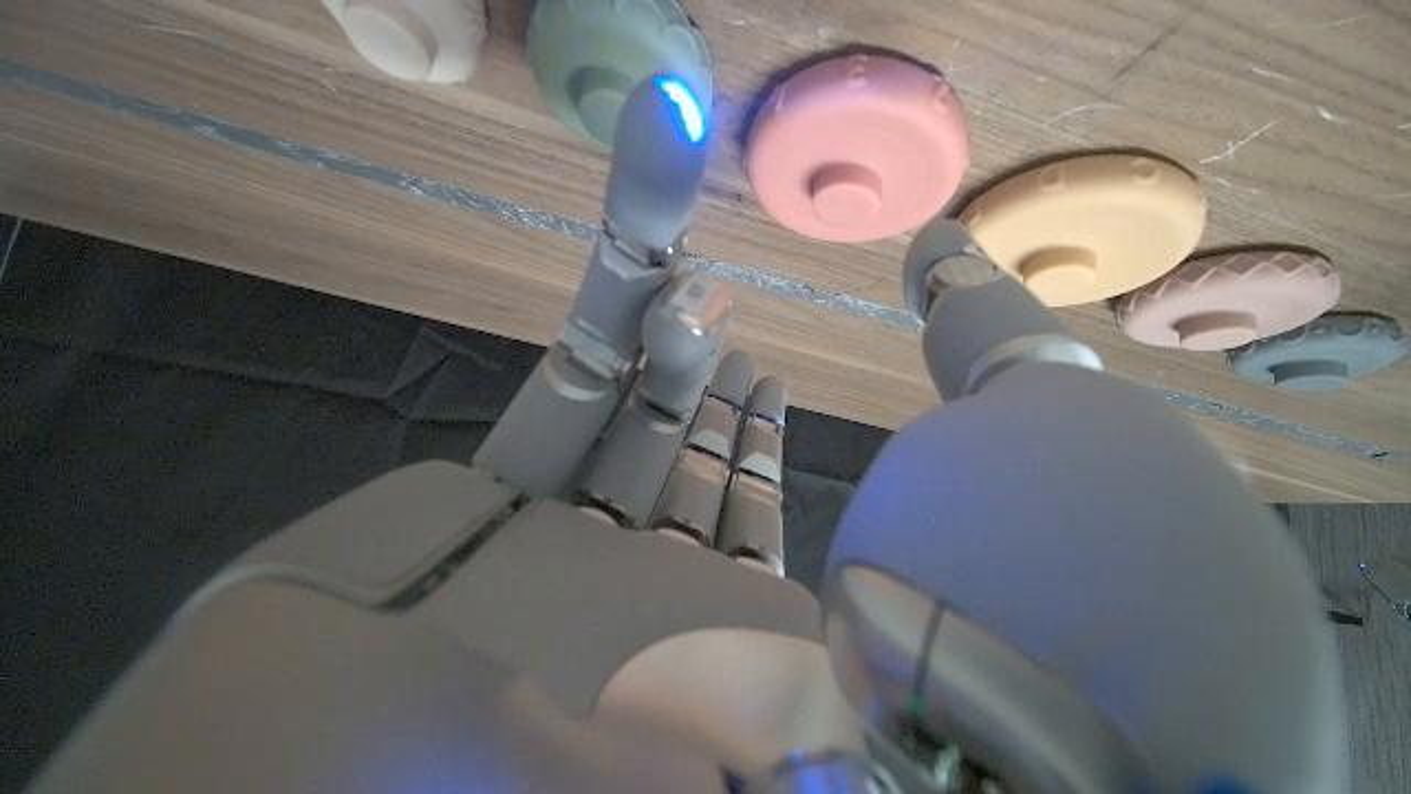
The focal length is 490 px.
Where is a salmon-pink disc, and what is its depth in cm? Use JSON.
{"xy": [860, 142], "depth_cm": 16.8}
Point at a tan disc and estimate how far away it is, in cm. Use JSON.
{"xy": [1085, 223], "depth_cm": 18.9}
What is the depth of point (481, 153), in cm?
23.7
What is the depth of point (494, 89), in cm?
19.7
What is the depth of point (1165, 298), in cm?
23.1
